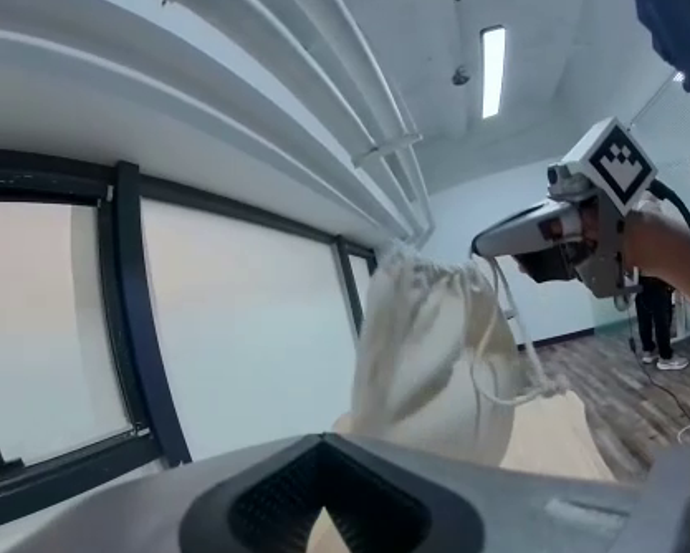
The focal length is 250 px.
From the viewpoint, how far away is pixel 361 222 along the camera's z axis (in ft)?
6.503

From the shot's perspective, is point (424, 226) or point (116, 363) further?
point (424, 226)

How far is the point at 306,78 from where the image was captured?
819mm

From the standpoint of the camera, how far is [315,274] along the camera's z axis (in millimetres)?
1743

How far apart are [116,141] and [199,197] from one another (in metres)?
0.417

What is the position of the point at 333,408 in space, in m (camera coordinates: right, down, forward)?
(-0.062, 0.839, 1.448)

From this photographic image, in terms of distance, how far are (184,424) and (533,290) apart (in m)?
3.728

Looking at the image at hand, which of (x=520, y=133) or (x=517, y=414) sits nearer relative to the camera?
(x=517, y=414)

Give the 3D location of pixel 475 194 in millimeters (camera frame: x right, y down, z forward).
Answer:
(1814, -1162, 3283)

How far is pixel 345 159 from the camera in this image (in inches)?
58.80

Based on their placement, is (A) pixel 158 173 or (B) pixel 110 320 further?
(A) pixel 158 173

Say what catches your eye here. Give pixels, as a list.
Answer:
- bag (422, 356)

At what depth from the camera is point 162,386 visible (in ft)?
1.805

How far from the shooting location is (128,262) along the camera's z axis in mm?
571

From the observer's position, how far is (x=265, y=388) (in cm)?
101.7

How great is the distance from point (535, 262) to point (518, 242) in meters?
0.065

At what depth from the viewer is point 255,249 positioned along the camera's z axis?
49.47 inches

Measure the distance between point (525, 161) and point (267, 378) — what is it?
400.9cm
